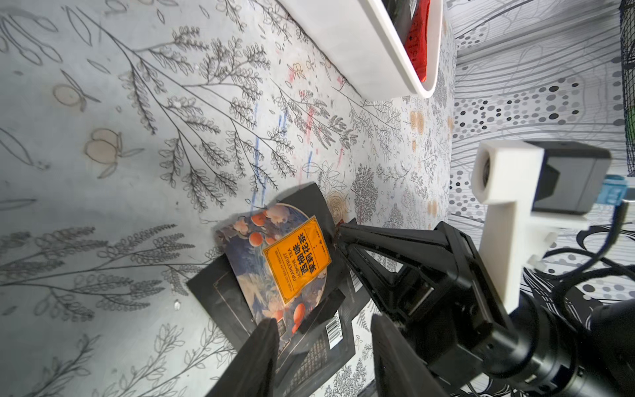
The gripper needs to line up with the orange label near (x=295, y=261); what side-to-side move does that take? 0.017 m to the left
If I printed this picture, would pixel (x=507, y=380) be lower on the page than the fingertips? yes
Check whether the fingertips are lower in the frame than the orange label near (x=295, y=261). yes
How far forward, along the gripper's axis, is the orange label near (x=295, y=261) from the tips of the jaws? roughly 0.055 m
